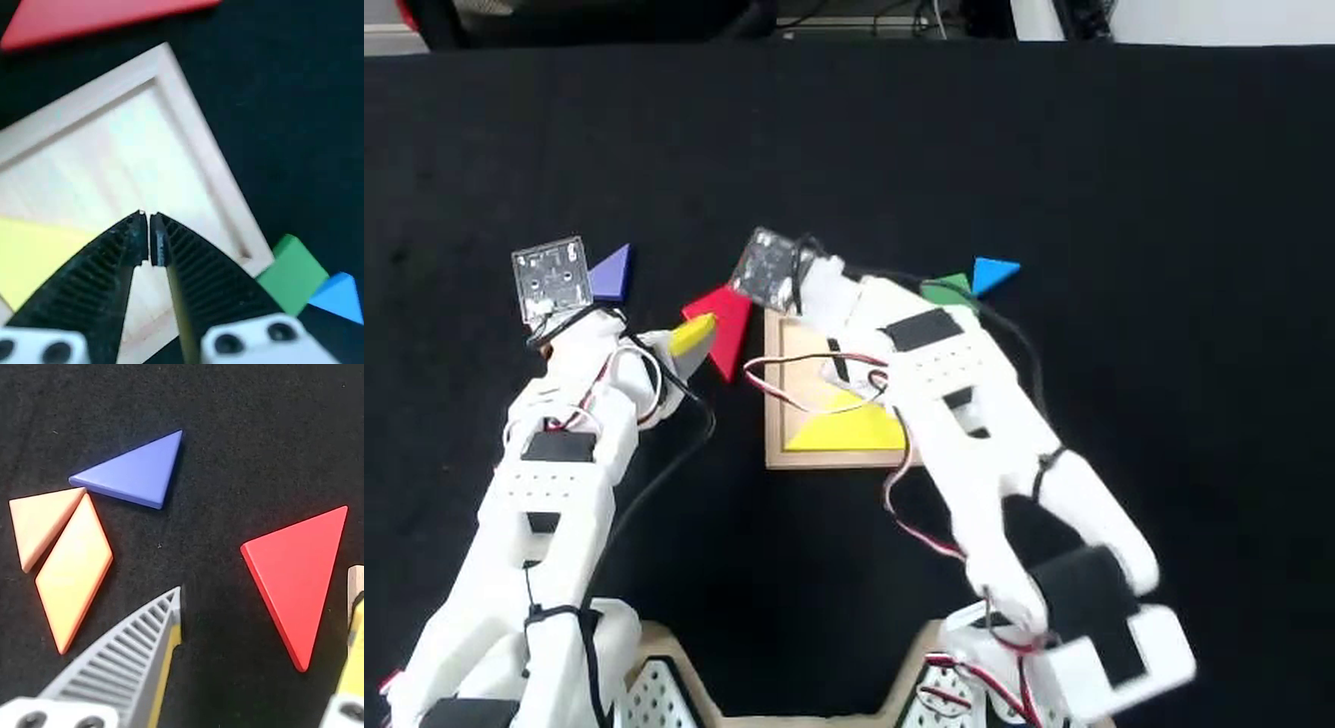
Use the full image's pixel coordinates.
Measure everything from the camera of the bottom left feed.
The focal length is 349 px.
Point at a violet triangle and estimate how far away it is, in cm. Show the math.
Pixel: (131, 471)
Endpoints: (124, 453), (147, 506)
Size in the image = sqrt((147 - 124)^2 + (506 - 453)^2) = 58 px
Physical size ≈ 3.3 cm
Depth = focal length * physical size / size in the image = 349 * 3.3 / 58 = 19.9 cm
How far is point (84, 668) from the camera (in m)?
0.090
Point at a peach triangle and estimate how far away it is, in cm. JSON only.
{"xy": [39, 522], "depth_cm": 16.6}
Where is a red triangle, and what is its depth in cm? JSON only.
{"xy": [297, 576], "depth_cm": 17.6}
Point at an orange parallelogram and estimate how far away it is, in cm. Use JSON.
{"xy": [74, 572], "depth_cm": 16.1}
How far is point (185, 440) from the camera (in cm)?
20.7
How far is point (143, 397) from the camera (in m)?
0.213
